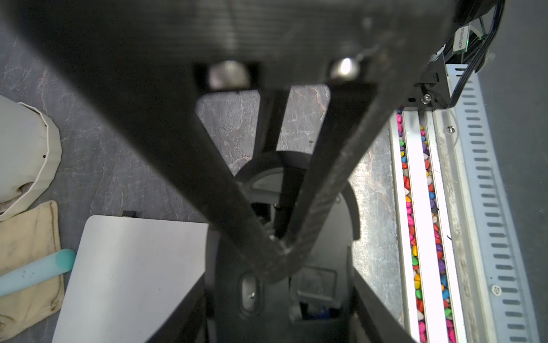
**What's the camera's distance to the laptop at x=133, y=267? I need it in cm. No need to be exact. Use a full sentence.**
Seen from the camera, the laptop at x=133, y=267 lies at a depth of 23 cm.

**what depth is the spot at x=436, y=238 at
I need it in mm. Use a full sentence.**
Relative to the camera, the spot at x=436, y=238 sits at a depth of 236 mm.

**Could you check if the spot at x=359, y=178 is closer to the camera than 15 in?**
Yes.

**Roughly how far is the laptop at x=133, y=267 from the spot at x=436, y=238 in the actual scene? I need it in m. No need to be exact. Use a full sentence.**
A straight line from the laptop at x=133, y=267 to the spot at x=436, y=238 would be 0.37 m long.

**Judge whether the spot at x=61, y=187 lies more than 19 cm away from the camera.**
Yes.

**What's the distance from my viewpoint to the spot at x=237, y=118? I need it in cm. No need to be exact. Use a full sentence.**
From where the picture was taken, the spot at x=237, y=118 is about 28 cm away.

